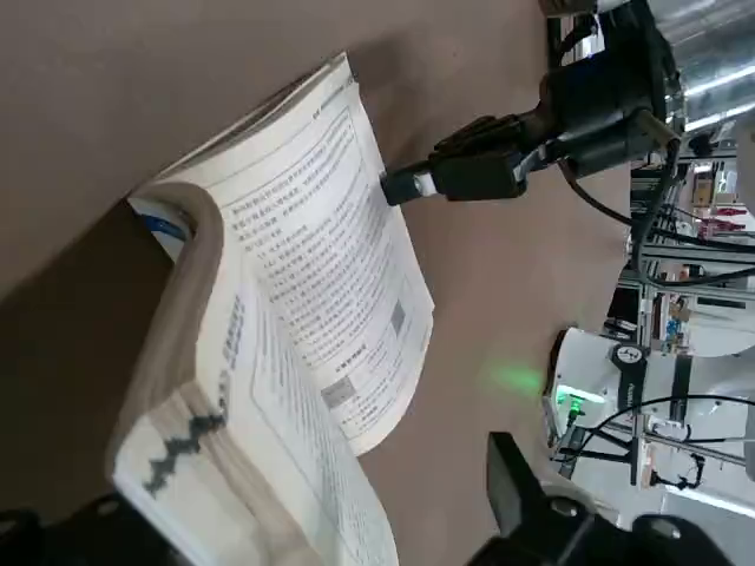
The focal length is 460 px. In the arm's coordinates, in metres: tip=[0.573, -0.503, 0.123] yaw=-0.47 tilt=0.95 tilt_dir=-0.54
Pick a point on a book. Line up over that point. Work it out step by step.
Book: pixel (278, 366)
Going straight down, the gripper lands at: (318, 423)
Offset right in the picture: about -0.019 m
Offset up in the picture: about 0.029 m
Picture right, in the arm's axes = (cos(yaw), sin(yaw)) = (cos(-0.47), sin(-0.47)) = (0.892, -0.453)
Picture up, in the arm's axes = (-sin(yaw), cos(yaw)) = (0.453, 0.892)
Move = offset right * picture right + offset up * picture up = -0.019 * (0.892, -0.453) + 0.029 * (0.453, 0.892) = (-0.004, 0.034) m
Goal = tip + move = (0.573, -0.503) + (-0.004, 0.034) = (0.569, -0.469) m
Distance to move = sqrt((-0.004)^2 + 0.034^2) = 0.034 m
Lined up before moving (within 0.02 m)? 0.034 >= 0.02, so no
